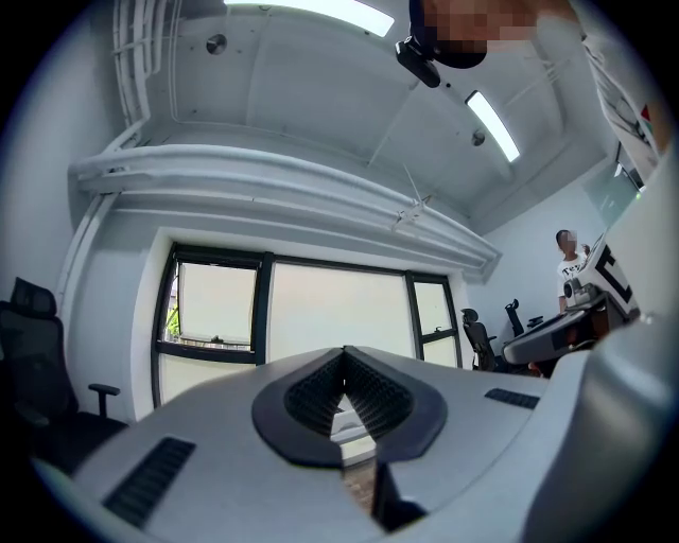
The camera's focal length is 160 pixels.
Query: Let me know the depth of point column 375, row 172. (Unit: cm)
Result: 187.8
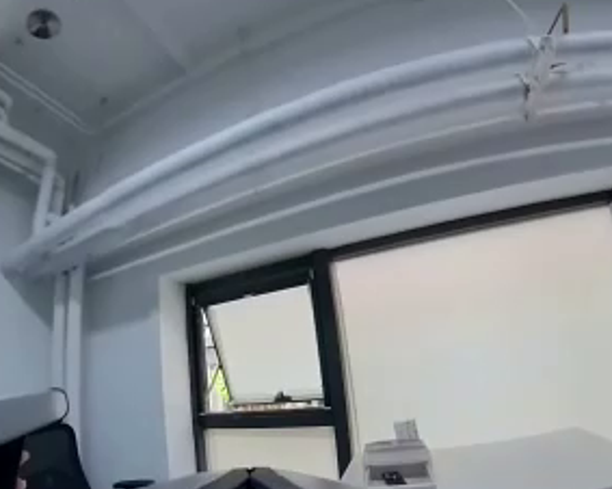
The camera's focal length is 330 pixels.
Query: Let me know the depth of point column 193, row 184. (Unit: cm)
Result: 144.6
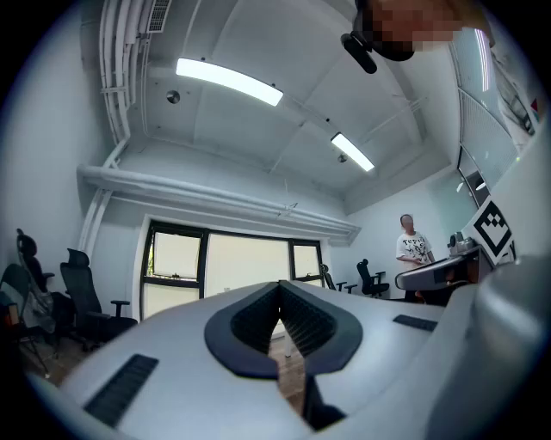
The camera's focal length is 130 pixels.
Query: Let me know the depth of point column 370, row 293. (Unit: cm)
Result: 226.1
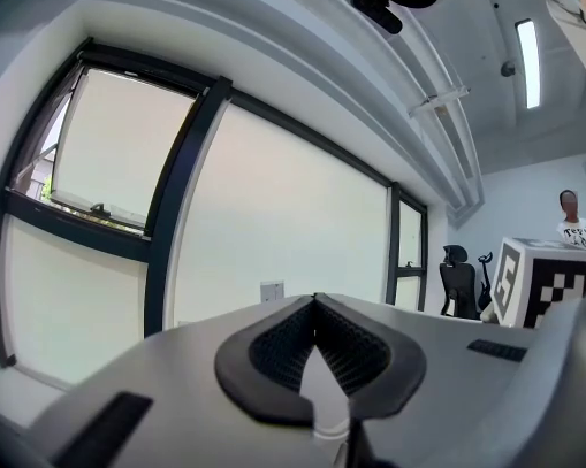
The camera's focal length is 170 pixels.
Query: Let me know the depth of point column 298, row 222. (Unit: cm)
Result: 98.4
